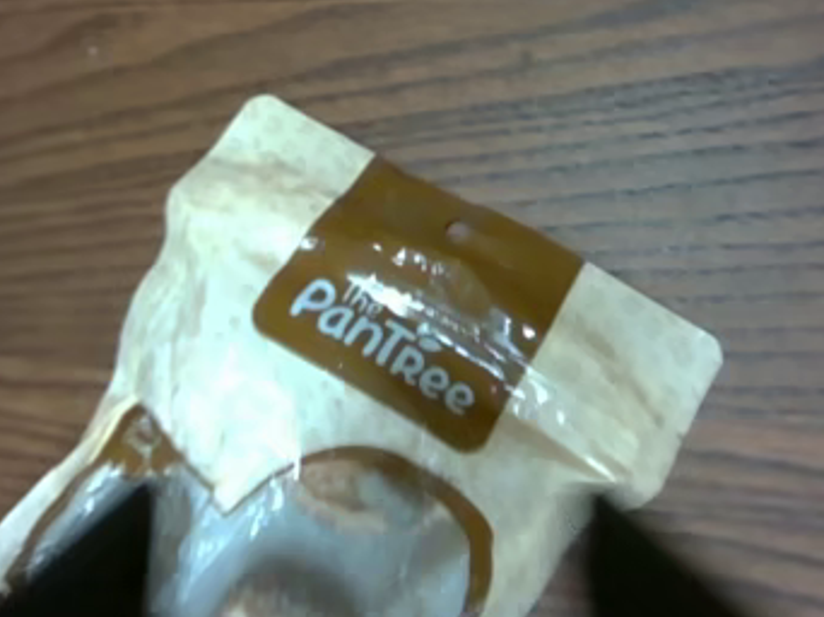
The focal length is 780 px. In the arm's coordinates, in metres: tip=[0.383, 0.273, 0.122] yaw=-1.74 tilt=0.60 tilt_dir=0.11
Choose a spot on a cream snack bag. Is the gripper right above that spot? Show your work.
Cream snack bag: pixel (396, 377)
Going straight down, the gripper lands at: (456, 432)
Offset right in the image ≈ -0.015 m
Offset up in the image ≈ 0.014 m
Image right, in the arm's axes = (cos(yaw), sin(yaw)) = (cos(-1.74), sin(-1.74)) = (-0.168, -0.986)
Image up, in the arm's axes = (-sin(yaw), cos(yaw)) = (0.986, -0.168)
Move = offset right * image right + offset up * image up = -0.015 * (-0.168, -0.986) + 0.014 * (0.986, -0.168) = (0.016, 0.012) m
Target = tip + move = (0.383, 0.273) + (0.016, 0.012) = (0.399, 0.285) m
Distance to move = sqrt(0.016^2 + 0.012^2) = 0.02000 m
Lined up (within 0.02 m)? 0.02000 >= 0.02, so no
